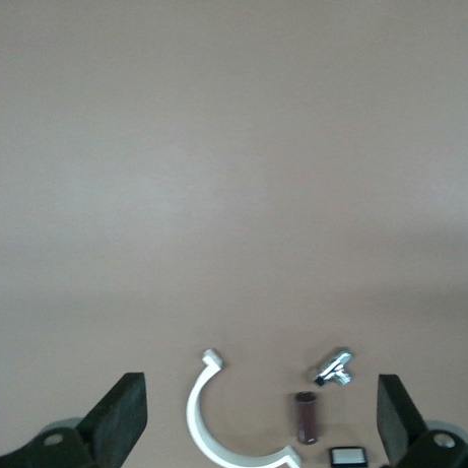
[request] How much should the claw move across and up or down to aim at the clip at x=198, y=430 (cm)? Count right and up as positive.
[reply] (-11.0, -21.9)
